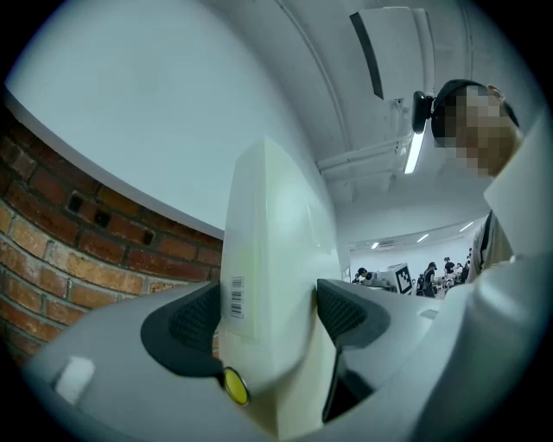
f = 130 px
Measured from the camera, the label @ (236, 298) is 7 centimetres away.
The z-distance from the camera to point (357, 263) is 359 centimetres.
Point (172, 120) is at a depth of 19 centimetres.
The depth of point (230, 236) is 9 centimetres.
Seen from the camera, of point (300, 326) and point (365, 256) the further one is point (365, 256).
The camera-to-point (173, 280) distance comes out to 27 centimetres.
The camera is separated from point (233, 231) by 9 centimetres.
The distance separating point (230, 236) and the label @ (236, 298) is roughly 4 centimetres.
